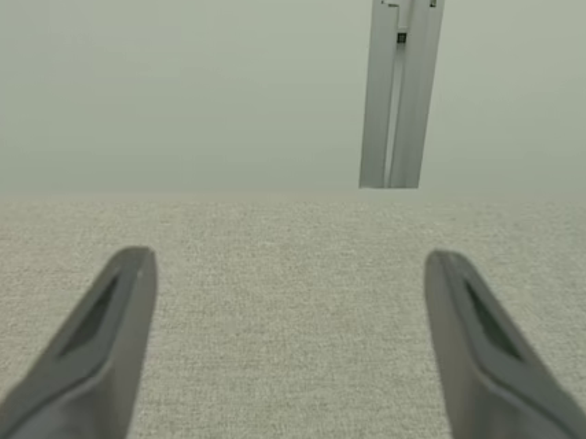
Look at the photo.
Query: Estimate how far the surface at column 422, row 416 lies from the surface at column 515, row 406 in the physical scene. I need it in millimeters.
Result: 228 millimeters
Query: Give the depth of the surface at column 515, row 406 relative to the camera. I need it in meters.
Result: 0.078 meters
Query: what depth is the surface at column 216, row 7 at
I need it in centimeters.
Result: 75.9 centimeters
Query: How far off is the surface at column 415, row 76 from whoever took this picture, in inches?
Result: 31.8 inches
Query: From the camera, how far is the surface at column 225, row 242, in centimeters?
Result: 43.4 centimeters
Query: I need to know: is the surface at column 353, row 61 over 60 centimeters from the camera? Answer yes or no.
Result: Yes
